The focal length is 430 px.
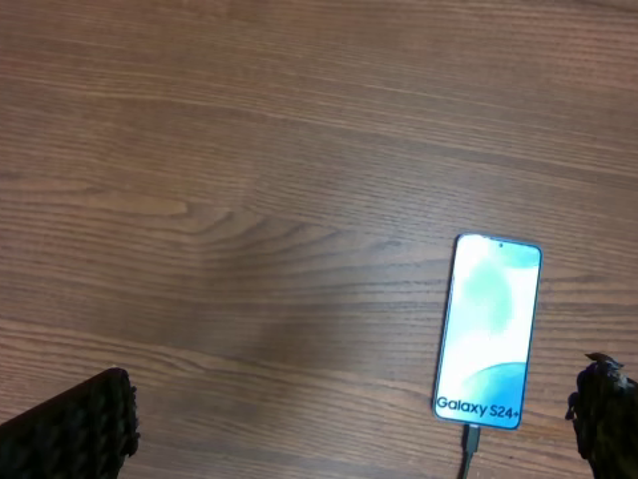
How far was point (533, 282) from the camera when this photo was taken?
0.361 m

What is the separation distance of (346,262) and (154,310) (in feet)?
0.548

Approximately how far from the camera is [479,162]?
1.248 feet

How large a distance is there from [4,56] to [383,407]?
452 mm

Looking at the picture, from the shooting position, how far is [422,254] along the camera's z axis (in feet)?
1.226

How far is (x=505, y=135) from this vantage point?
1.254 ft

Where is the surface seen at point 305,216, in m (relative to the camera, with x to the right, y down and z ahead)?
(-0.011, -0.020, 0.378)

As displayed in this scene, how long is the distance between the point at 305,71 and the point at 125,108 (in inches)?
6.37

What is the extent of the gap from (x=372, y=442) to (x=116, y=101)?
0.369 m

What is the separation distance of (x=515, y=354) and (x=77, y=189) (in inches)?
15.77

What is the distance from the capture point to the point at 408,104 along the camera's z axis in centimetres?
38.6

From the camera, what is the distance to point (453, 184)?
379 millimetres

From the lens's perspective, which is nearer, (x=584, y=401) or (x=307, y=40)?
(x=584, y=401)

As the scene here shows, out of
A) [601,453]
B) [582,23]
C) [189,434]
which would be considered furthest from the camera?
[582,23]

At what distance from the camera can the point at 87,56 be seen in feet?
1.294

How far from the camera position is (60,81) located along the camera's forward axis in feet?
1.288

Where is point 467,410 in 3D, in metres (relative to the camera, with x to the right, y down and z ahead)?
(0.125, 0.143, 0.354)

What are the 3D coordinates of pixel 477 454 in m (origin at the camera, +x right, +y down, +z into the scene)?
(0.135, 0.183, 0.358)

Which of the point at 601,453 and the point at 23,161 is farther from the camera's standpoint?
the point at 23,161

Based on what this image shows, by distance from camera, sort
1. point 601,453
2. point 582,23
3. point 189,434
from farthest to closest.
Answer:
point 582,23 → point 189,434 → point 601,453

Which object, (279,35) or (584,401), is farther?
(279,35)

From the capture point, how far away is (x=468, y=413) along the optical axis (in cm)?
35.4

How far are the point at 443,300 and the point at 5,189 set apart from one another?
15.31 inches
